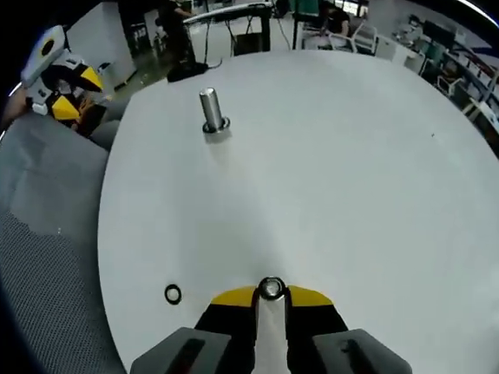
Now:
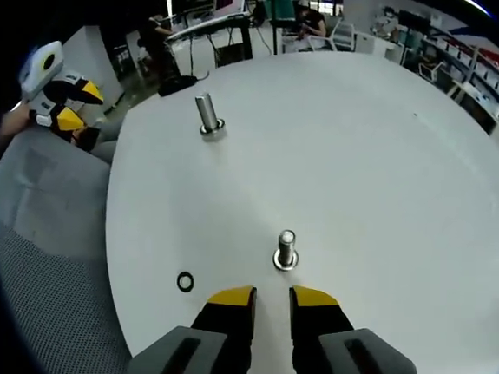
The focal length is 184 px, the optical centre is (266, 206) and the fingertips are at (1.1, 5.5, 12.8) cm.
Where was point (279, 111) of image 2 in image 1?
[291, 113]
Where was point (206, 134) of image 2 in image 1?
[210, 134]
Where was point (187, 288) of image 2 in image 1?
[175, 301]
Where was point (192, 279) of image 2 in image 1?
[179, 292]
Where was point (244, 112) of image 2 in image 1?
[253, 110]
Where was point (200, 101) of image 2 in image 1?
[205, 98]
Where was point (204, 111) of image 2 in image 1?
[208, 108]
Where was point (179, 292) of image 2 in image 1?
[166, 304]
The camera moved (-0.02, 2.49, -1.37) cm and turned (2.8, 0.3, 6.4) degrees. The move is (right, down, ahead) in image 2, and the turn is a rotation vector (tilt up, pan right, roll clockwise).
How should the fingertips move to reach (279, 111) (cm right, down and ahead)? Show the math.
Same point in image 1: (291, 113)
Lens distortion: too large to triangulate
Estimated depth ~ 25.7 cm
Right of the camera ~ 2.0 cm
Down from the camera ~ -14.6 cm
From the fingertips = (right, down, depth) - fingertips = (2.0, -14.6, 25.7) - (1.1, 5.5, 12.8) = (0.9, -20.1, 12.9) cm
If I closed now, would that point be between the fingertips? no
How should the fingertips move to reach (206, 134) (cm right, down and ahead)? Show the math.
Same point in image 1: (210, 134)
Lens distortion: small
Corrected for the turn = (210, 134) rotated by (-2.8, -0.3, -6.4) degrees = (203, 151)
Disparity in y = 151 - 134 = 17 px
Pixels from centre = 151 - 206 = -55 px
Depth = (focal length * move down - pixels from centre * move ahead) / disparity = (184 * 2.49 - (-55) * (-1.37)) / 17 = (458.16 - 75.35) / 17 = 382.81 / 17 = 22.5 cm
Right of the camera ~ -8.1 cm
Down from the camera ~ -9.6 cm
From the fingertips = (right, down, depth) - fingertips = (-8.1, -9.6, 22.5) - (1.1, 5.5, 12.8) = (-9.2, -15.1, 9.7) cm
If I closed now, would that point be between the fingertips? no
